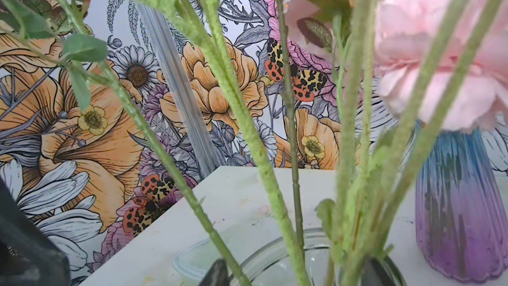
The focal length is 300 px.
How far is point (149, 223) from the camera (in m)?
0.743
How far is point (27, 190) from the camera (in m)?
0.555
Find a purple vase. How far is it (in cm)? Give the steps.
Pixel: (463, 233)
Opposite edges: (416, 220), (499, 196)
Size in the image = √((499 − 416)² + (220 − 196)²) = 86 px
True size ≈ 10.0 cm
Depth = focal length × true size ÷ size in the image = 300 × 10.0 ÷ 86 = 34.9 cm
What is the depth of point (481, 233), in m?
0.324
